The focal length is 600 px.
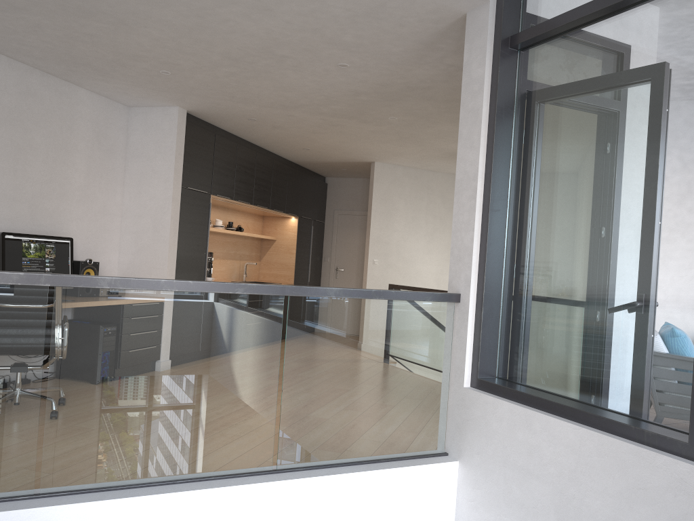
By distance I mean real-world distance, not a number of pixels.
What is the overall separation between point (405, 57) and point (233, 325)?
96.6 inches

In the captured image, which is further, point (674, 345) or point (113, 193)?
point (113, 193)

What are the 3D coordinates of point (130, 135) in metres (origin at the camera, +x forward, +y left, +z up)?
(6.29, 2.27, 1.31)

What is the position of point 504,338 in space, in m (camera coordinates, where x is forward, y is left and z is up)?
(3.24, -0.85, -0.42)

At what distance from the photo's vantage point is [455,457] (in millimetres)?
3279

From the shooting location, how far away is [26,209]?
513cm

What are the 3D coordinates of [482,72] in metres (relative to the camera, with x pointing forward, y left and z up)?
(3.28, -0.74, 1.03)

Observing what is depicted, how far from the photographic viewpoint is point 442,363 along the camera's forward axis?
3.31m

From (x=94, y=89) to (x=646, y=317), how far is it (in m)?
5.17

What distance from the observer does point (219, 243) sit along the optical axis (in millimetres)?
8259

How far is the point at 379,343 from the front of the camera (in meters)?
3.12

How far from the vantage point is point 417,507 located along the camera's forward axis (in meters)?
3.14

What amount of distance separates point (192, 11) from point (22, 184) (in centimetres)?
243

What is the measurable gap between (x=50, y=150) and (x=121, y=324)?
3507 millimetres

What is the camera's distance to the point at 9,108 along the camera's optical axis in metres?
4.91

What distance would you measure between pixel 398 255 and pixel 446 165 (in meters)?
1.45

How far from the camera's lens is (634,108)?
2.62 metres

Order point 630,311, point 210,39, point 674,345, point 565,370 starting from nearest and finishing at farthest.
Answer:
point 674,345 < point 630,311 < point 565,370 < point 210,39

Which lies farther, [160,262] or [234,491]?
[160,262]

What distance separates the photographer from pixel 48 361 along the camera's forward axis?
441cm

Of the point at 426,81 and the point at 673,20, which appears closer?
the point at 673,20

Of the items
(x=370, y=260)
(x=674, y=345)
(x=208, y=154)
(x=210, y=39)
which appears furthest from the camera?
(x=370, y=260)

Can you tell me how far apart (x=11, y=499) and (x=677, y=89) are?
312 cm
